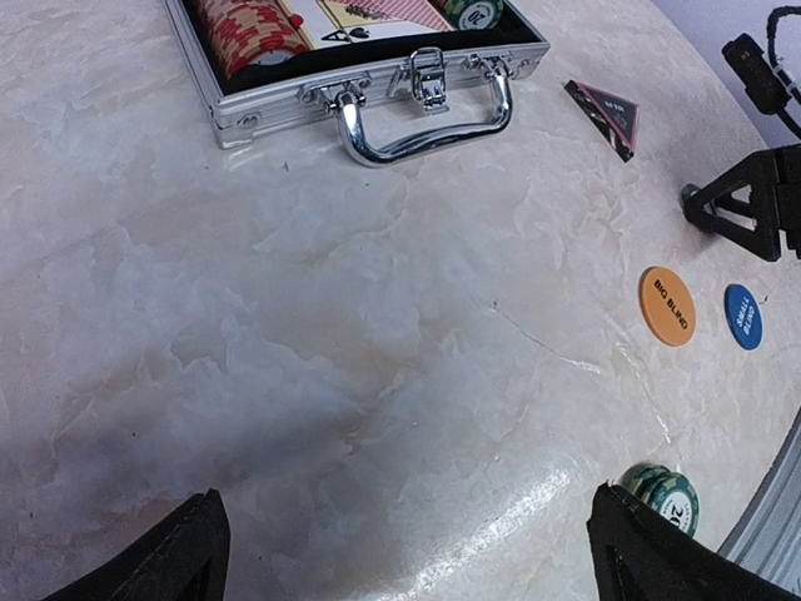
the blue disc located at <744, 316> left or right of hand ... Right
the orange disc located at <666, 301> left-right offset ... Right 15.5 cm
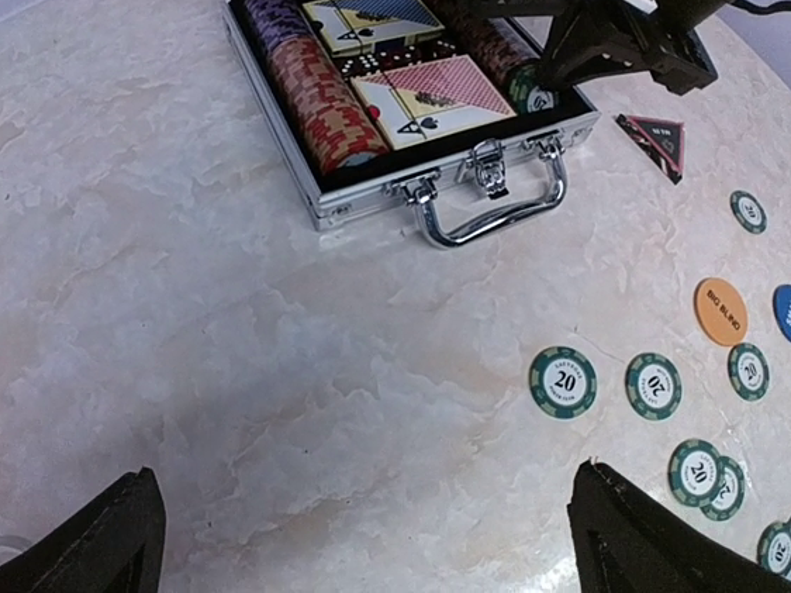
the green chip located at <562, 373> left or right of hand ... Right
the case handle left-right offset ... Right 3.3 cm
